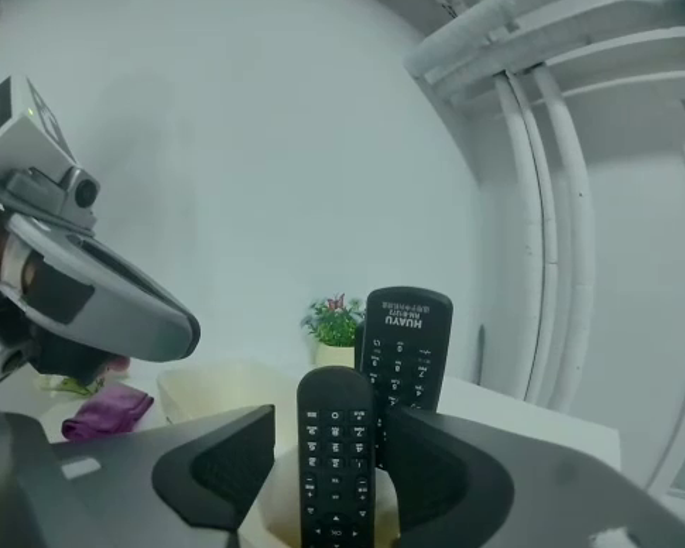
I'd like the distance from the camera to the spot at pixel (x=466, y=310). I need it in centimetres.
92.6 cm
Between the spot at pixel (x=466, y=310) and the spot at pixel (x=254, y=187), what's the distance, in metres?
0.985 m
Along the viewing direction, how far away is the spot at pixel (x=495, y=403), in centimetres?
30.9 cm
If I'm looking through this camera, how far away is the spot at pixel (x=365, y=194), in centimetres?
63.0 cm
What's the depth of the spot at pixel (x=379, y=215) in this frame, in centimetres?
65.5 cm
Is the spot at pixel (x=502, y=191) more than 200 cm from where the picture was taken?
Nope
